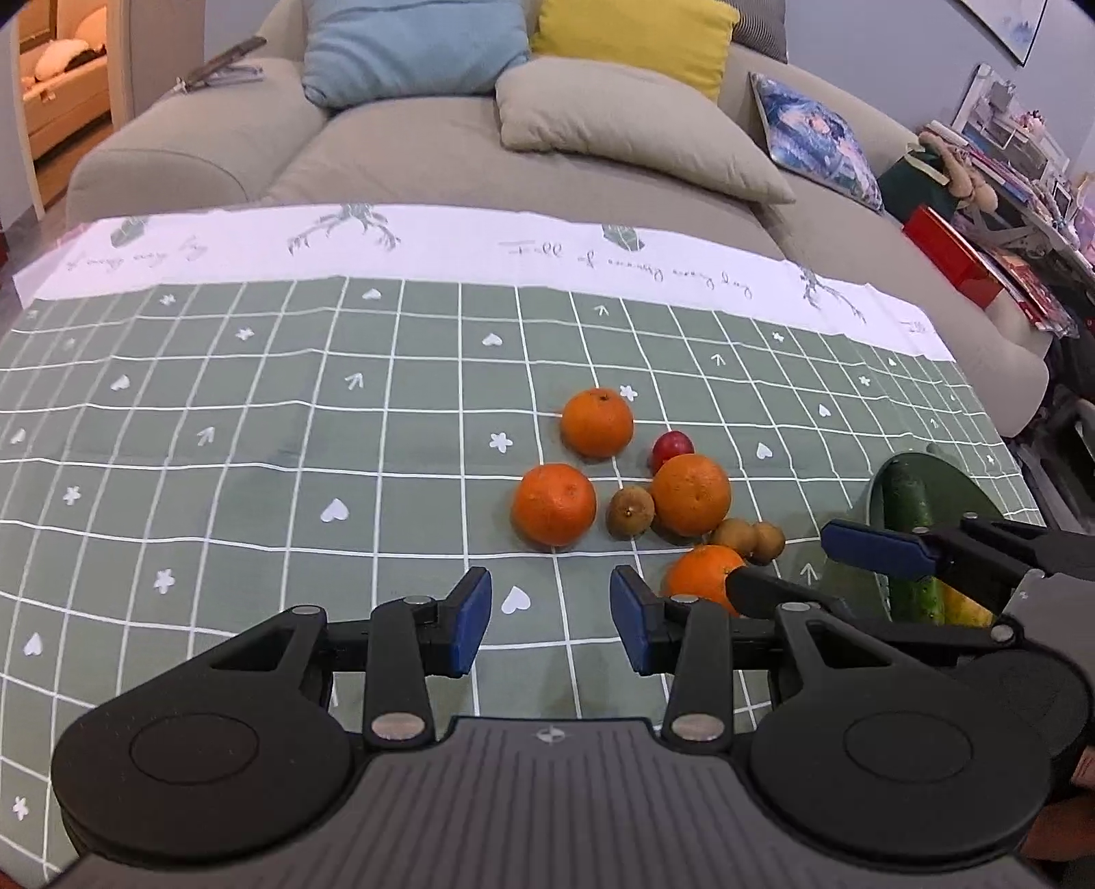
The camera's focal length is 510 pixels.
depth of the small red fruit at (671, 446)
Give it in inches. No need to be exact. 12 inches.
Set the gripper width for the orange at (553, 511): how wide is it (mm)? 43 millimetres.
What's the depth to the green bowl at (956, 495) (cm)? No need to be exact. 28 centimetres.
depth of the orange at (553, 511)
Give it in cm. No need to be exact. 25 centimetres.
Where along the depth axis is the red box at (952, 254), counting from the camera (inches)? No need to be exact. 32 inches.
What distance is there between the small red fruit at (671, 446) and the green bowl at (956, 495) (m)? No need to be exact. 0.23 metres.
